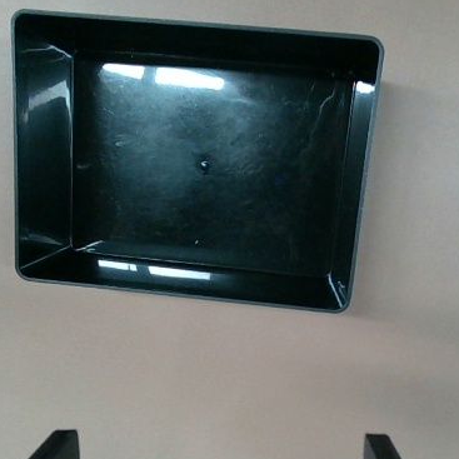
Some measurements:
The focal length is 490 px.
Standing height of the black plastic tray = 86 mm
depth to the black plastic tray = 532 mm
